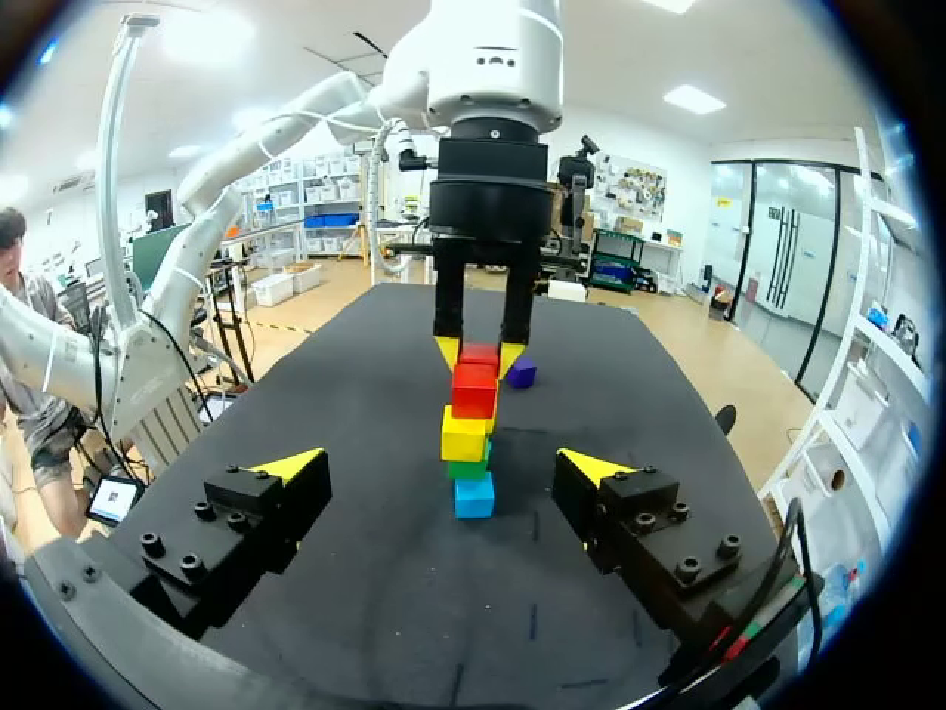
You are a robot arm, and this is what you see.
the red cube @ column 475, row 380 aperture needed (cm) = 2.9
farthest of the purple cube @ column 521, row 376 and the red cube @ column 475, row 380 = purple cube
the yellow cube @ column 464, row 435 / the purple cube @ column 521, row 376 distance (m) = 0.211
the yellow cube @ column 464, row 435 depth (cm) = 21.1
